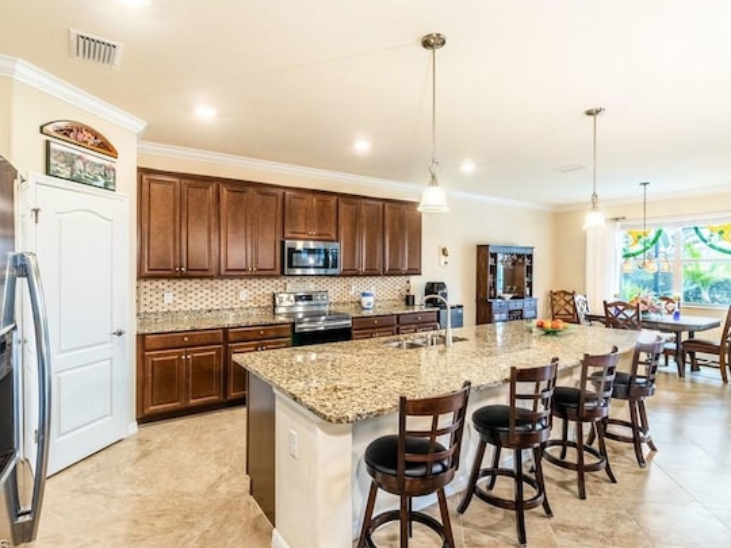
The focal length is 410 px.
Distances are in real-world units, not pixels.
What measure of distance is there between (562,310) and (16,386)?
26.5ft

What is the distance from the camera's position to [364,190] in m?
5.82

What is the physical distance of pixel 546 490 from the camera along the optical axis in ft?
8.96

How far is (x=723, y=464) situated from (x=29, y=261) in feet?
14.3

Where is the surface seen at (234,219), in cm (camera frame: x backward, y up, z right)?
(-436, 58, -141)

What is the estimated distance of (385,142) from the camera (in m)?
4.16

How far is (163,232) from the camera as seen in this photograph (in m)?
3.90

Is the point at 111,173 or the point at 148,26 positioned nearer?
the point at 148,26

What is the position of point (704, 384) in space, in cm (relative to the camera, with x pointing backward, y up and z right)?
(-523, -137, 416)

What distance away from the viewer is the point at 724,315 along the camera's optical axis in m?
6.42

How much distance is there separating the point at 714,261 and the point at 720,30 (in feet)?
18.7

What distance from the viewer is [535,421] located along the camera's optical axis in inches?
86.2

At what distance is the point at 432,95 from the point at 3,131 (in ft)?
9.25

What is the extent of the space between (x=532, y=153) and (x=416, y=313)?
2368mm

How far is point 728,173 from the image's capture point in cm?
557

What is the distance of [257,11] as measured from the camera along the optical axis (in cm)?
202

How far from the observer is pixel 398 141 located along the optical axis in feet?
13.5

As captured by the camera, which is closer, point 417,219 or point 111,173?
point 111,173

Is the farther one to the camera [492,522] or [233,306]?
[233,306]

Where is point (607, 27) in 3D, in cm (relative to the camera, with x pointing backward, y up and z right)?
(-220, 129, 126)

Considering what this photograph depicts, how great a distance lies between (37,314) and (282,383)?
1.04m

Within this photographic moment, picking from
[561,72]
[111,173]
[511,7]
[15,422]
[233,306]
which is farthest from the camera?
[233,306]

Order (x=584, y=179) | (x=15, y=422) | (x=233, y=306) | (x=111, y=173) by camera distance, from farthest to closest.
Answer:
(x=584, y=179), (x=233, y=306), (x=111, y=173), (x=15, y=422)
